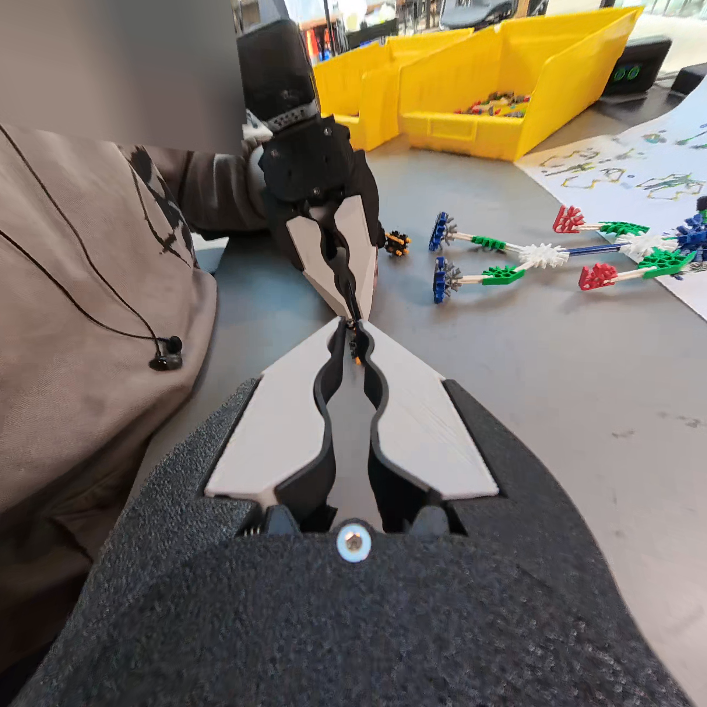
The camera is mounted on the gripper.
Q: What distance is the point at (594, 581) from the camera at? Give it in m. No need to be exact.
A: The point at (594, 581) sits about 0.05 metres away.
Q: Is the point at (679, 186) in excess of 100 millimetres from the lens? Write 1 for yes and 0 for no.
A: 1
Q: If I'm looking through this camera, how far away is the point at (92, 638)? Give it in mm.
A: Roughly 44 millimetres.
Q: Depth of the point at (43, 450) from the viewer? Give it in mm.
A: The depth is 174 millimetres.
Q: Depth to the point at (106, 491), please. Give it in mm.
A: Around 213 millimetres.
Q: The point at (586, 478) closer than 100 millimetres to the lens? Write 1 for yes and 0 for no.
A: 0
